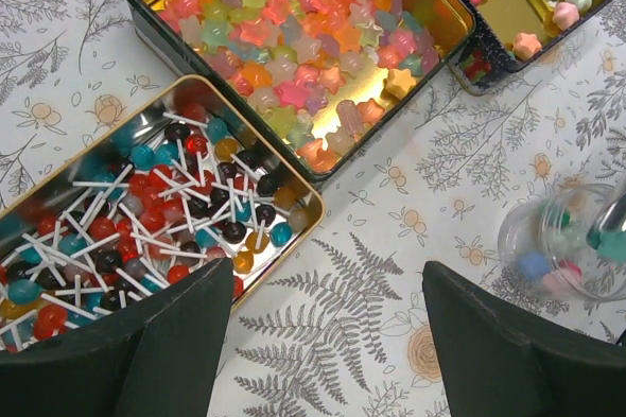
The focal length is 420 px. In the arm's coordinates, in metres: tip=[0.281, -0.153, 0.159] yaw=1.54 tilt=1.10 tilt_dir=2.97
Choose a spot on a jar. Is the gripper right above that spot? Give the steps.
Jar: at (578, 247)
Going straight down, the gripper lands at: (275, 285)
Offset right in the image ≈ 0.201 m
Offset up in the image ≈ 0.026 m
Image right, in the arm's axes = (cos(yaw), sin(yaw)) = (cos(1.54), sin(1.54)) = (0.031, 1.000)
Image up, in the arm's axes = (-sin(yaw), cos(yaw)) = (-1.000, 0.031)
Move = offset right × image right + offset up × image up = 0.201 × (0.031, 1.000) + 0.026 × (-1.000, 0.031) = (-0.020, 0.202) m
Goal = tip + move = (0.281, -0.153) + (-0.020, 0.202) = (0.261, 0.049) m
Distance to move = √((-0.020)² + 0.202²) = 0.203 m
Lined up (within 0.02 m)? 0.203 ≥ 0.02, so no
